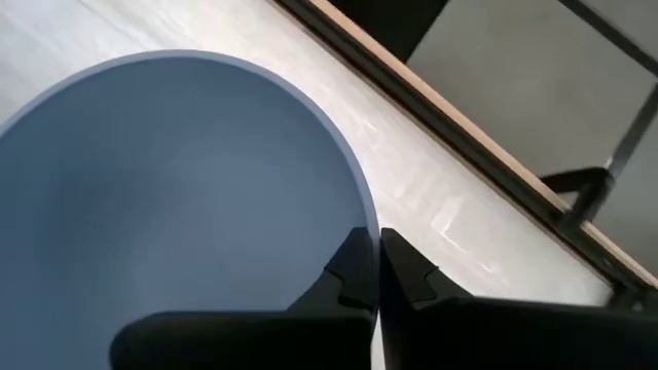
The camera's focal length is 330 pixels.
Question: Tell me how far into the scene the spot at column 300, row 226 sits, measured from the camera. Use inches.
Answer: 5.6 in.

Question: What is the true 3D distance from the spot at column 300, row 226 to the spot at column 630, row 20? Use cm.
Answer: 173.8 cm.

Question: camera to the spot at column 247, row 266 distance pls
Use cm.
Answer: 14.8 cm.

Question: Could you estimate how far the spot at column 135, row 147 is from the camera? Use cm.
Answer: 14.0 cm.

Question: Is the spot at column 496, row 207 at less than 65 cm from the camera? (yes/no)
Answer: Yes.

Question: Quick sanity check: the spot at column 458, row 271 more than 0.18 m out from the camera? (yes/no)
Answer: Yes.

